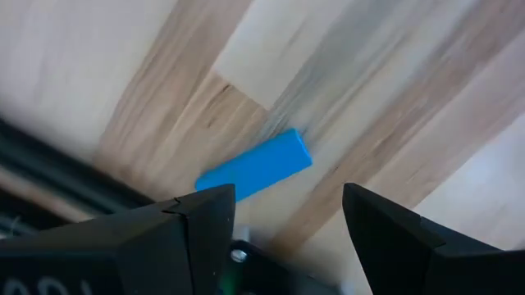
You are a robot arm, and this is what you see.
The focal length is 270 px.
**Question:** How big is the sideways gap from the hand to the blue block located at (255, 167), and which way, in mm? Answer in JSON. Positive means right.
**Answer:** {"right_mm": -17}

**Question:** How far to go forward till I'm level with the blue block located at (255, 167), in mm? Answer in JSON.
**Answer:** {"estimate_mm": 65}

